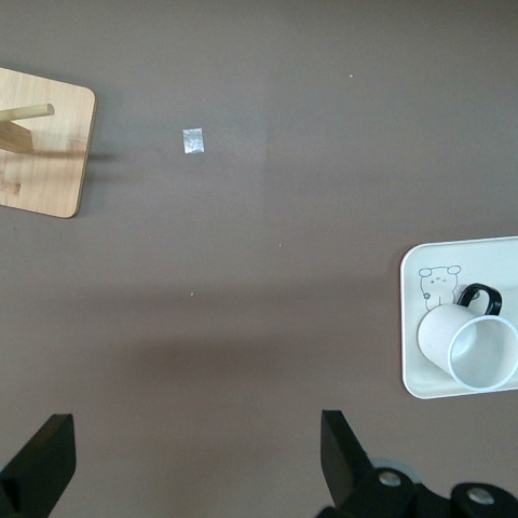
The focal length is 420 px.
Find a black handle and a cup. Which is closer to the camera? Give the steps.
Black handle: at (495, 297), depth ~ 51.1 cm
Cup: at (476, 348), depth ~ 57.7 cm
Depths: 51.1 < 57.7
Answer: black handle
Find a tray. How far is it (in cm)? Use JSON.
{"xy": [505, 263], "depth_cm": 57.0}
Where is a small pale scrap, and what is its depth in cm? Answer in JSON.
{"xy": [193, 140], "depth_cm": 52.1}
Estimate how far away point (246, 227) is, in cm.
54.0
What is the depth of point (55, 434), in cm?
13.3
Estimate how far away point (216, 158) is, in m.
0.526
